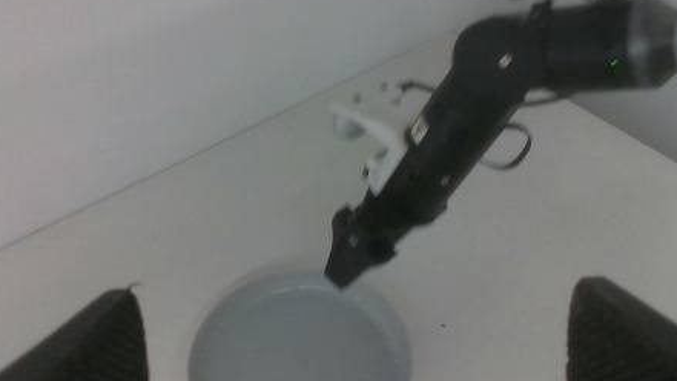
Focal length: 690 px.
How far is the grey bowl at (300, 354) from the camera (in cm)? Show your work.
Physical size ≈ 19.0 cm
Opposite edges: (191, 352), (410, 352)
Size in pixels = 410 − 191 = 219 px
Depth = focal length × physical size / size in pixels = 690 × 19.0 / 219 = 59.9 cm
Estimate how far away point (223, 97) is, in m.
0.78
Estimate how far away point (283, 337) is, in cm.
62.0
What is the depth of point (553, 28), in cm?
41.7
